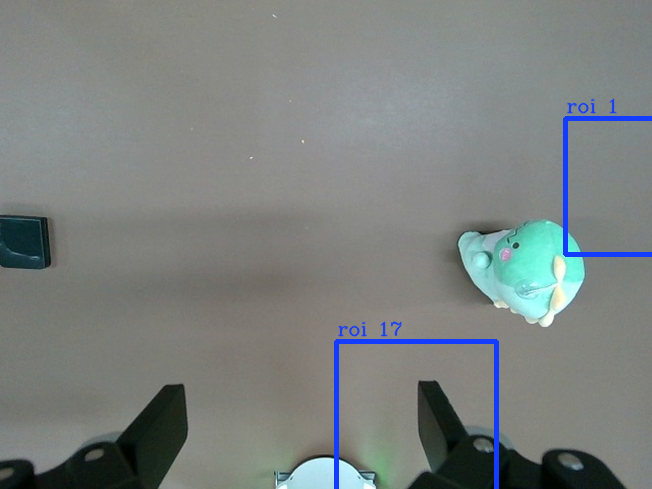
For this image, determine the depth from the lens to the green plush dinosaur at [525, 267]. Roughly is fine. 472 mm.
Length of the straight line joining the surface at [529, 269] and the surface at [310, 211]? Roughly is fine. 322 mm.
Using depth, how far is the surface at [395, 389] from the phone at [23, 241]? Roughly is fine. 661 mm.
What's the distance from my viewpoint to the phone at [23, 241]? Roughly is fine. 619 mm.
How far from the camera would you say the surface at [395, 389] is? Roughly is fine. 697 mm.
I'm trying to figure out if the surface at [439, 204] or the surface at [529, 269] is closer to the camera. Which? The surface at [529, 269].
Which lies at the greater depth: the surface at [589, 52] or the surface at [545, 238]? The surface at [589, 52].
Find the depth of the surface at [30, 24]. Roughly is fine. 565 mm.
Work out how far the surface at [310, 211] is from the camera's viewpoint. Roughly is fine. 626 mm.
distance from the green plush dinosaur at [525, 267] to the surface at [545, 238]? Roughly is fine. 41 mm.
